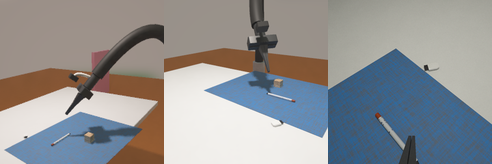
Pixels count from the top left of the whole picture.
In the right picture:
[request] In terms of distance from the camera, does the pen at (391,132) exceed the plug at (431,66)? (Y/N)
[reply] N
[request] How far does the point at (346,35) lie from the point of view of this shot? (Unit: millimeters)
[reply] It's 469mm away.
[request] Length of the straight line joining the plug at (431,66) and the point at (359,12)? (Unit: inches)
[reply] Roughly 15.8in in a straight line.
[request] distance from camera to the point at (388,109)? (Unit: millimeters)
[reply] Depth: 287mm.
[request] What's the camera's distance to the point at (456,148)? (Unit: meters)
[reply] Its depth is about 0.228m.
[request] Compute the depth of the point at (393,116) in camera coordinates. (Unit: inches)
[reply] Its depth is about 10.9in.
